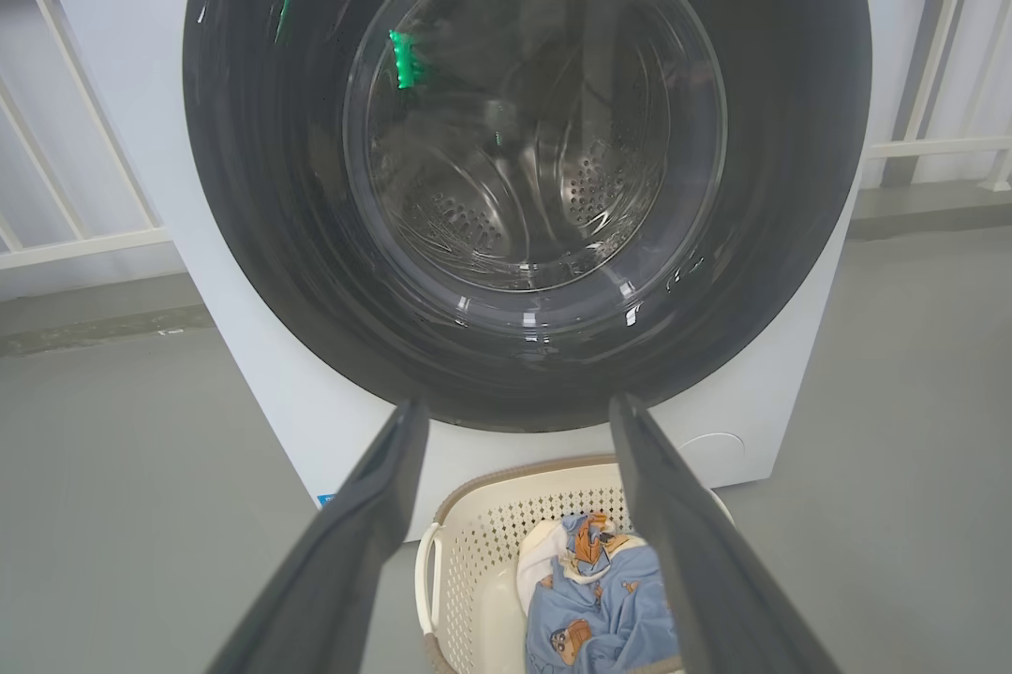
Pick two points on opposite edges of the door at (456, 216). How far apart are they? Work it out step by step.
Real span ~ 46.2 cm
Endpoints: (214, 216), (839, 216)
Span in the image = 839 - 214 = 625 px
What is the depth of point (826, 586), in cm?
50.8
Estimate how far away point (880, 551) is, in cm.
53.5
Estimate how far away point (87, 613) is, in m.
0.546
